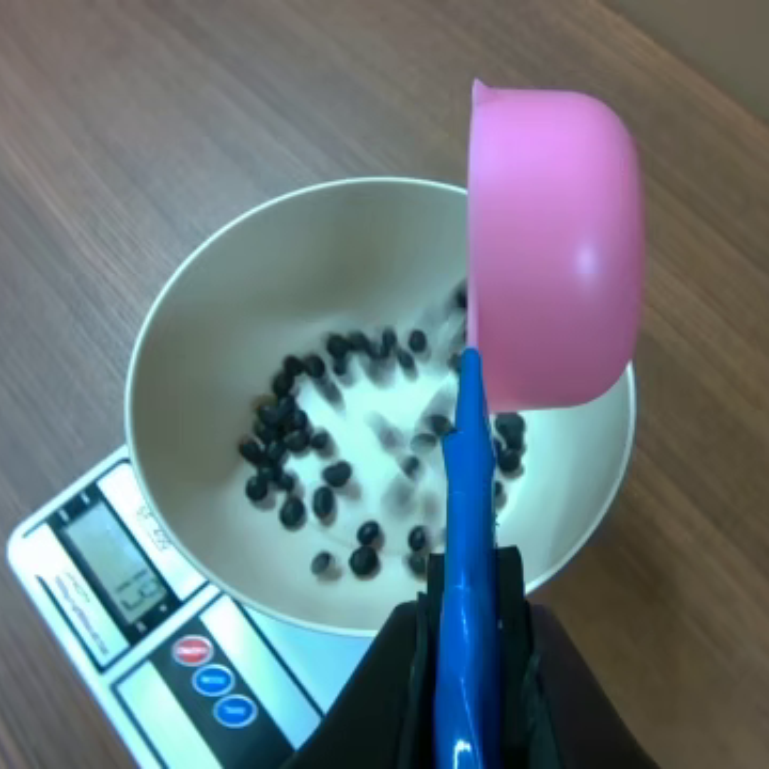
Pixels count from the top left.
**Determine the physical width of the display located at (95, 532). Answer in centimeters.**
2.0 centimeters.

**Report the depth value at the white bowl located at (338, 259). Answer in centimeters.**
28.5 centimeters.

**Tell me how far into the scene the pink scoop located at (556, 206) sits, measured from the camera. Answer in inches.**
5.0 inches.

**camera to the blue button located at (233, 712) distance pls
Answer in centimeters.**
25.7 centimeters.

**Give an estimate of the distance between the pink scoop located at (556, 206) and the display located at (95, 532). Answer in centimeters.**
24.9 centimeters.

